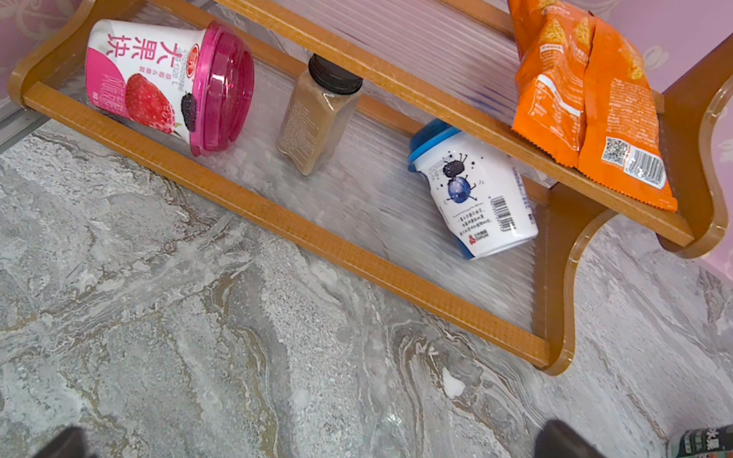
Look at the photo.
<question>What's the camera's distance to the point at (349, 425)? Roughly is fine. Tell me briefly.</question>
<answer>Looking through the camera, the point at (349, 425) is about 33 centimetres away.</answer>
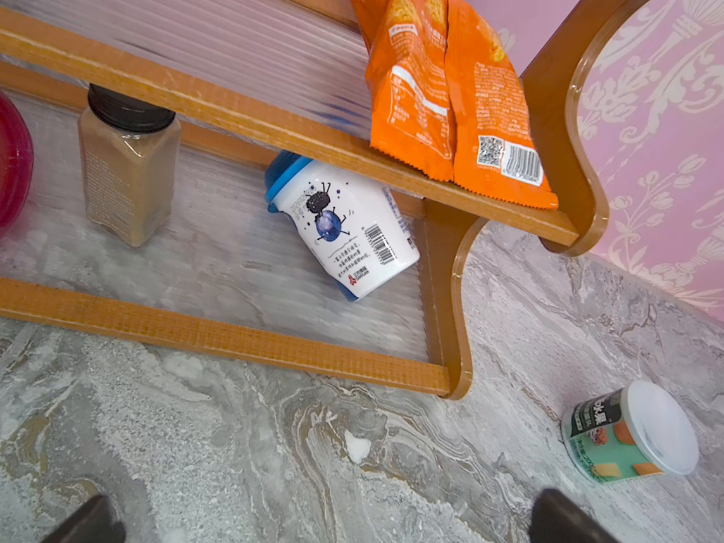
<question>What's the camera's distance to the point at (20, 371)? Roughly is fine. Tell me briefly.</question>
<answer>Looking through the camera, the point at (20, 371) is about 22 centimetres away.</answer>
